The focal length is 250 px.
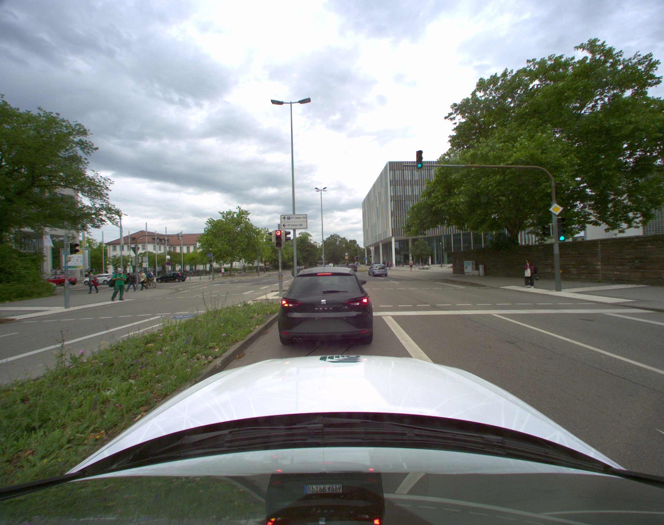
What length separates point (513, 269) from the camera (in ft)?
61.0

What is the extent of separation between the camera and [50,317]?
32.2 feet

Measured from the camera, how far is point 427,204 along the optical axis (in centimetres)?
2066

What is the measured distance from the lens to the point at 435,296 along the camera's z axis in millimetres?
10562

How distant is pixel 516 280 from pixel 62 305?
2647cm

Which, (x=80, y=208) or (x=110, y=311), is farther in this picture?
(x=80, y=208)

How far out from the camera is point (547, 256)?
52.3 ft

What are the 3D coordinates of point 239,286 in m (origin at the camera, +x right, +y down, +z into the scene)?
(-8.48, 2.20, 21.69)

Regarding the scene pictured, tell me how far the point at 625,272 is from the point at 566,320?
10148 millimetres

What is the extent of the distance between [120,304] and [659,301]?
73.0 ft

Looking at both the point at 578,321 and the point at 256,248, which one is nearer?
the point at 578,321

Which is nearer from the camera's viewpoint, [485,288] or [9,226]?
[485,288]

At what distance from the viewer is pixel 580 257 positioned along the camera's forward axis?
45.8ft

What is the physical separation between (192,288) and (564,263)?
92.8 ft

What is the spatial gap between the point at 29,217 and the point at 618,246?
122 feet

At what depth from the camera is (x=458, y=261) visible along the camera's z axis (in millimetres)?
25651

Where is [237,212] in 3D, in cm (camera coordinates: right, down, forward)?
(-1931, -937, 4853)

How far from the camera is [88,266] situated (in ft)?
129

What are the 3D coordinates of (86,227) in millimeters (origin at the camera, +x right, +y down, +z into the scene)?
(-24429, -3248, 24311)

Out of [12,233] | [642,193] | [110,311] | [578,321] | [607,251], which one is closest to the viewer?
[578,321]

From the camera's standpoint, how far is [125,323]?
7.48 metres

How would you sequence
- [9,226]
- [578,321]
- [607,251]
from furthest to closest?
[9,226]
[607,251]
[578,321]

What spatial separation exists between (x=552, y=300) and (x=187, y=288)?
2576cm
